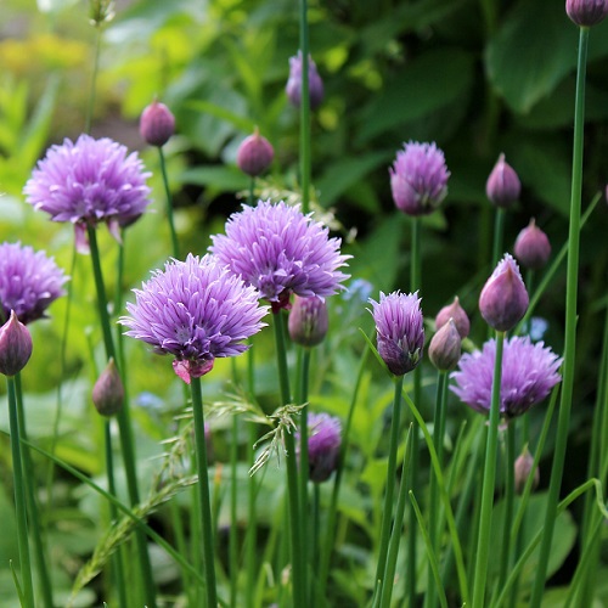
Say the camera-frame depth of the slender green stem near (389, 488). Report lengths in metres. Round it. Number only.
0.38
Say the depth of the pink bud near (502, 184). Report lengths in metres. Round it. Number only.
0.46
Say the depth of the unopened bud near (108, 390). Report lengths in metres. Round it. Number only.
0.42
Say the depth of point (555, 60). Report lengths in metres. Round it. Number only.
0.68
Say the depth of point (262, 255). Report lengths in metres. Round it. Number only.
0.37
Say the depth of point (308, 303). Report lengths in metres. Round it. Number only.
0.42
